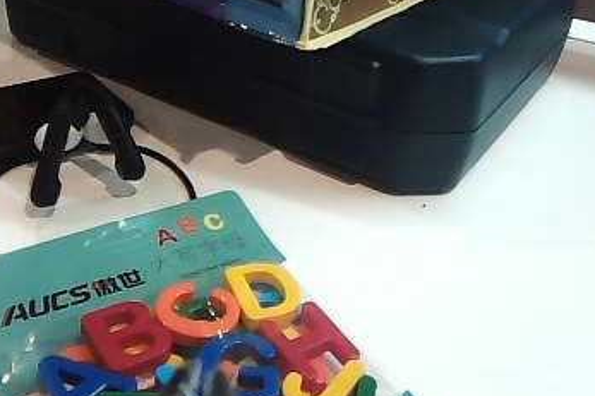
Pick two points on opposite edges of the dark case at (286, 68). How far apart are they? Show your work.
Actual size ≈ 35.2 cm
Opposite edges: (63, 62), (548, 77)
Apparent size = sqrt((548 - 63)^2 + (77 - 62)^2) = 485 px
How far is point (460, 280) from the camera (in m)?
0.387
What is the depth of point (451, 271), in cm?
39.2
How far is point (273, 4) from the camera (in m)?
0.405
